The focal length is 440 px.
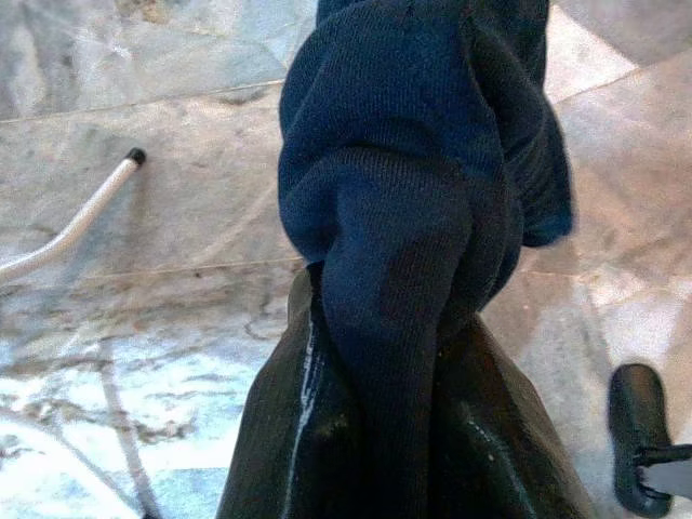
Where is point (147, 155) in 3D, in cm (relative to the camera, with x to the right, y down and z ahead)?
(-34.5, -17.7, 74.0)

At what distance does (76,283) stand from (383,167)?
80.6 centimetres

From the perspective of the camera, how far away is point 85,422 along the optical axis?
2.245 ft

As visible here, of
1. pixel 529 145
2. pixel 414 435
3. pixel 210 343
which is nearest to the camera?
pixel 414 435

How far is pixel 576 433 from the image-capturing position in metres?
0.598

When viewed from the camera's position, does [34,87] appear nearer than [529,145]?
No

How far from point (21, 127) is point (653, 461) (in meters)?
1.120

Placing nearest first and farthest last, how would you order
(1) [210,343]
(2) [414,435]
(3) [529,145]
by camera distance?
(2) [414,435] → (3) [529,145] → (1) [210,343]

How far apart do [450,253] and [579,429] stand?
2.168 feet

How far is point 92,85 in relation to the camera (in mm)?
781

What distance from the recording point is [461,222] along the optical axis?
6.2 centimetres

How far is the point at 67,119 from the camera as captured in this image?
0.777 meters

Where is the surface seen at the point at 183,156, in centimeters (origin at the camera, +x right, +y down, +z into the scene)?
(-28.0, -17.3, 73.1)

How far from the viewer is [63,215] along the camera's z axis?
2.445 ft

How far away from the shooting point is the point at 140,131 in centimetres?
75.0

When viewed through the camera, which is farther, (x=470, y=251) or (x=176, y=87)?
(x=176, y=87)

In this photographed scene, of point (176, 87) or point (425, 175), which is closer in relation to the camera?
point (425, 175)

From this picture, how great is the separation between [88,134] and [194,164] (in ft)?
0.712

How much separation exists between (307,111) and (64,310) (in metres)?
0.804

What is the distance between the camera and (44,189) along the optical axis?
0.759 meters

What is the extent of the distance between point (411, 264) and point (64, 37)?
101.3 cm

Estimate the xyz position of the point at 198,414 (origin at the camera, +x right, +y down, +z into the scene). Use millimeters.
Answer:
(-230, 238, 660)

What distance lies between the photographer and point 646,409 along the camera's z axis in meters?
0.567
